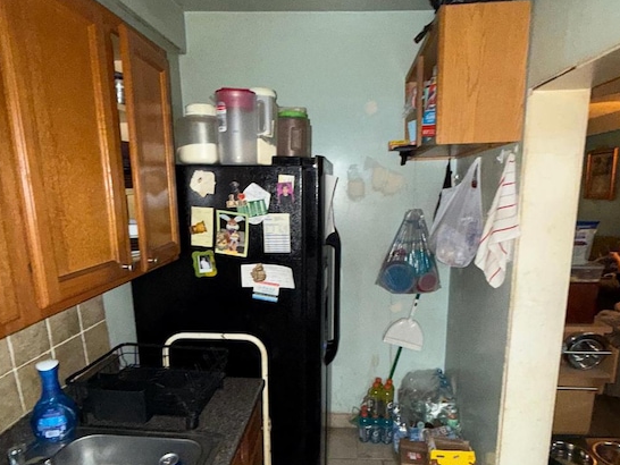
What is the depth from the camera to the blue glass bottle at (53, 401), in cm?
115.2
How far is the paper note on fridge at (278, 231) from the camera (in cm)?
151.9
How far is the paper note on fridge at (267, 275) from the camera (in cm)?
155.3
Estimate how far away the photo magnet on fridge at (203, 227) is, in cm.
155.4
